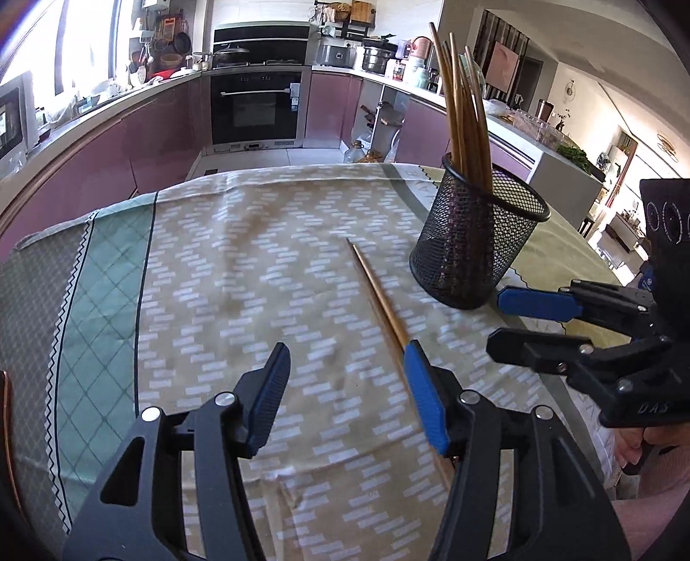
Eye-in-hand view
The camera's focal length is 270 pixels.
Are the camera and the spot at (x=501, y=141) less than 0.4 metres apart? True or false? False.
Taking 2 metres as the threshold, is the spot at (x=428, y=89) beyond it from the camera? True or false? False.
What distance separates the spot at (x=189, y=106) from the camera, in metres? A rough figure will do. Close to 1.39 metres.
Compute the depth of the spot at (x=298, y=435) in camera coordinates. [metres] A rough figure will do. Approximately 0.12 metres.
Camera-to-spot at (x=180, y=274) range, in metres? A rough figure will do. It's about 0.18 metres away.
nearer the camera? the spot at (x=435, y=292) or the spot at (x=213, y=309) The spot at (x=213, y=309), I think.
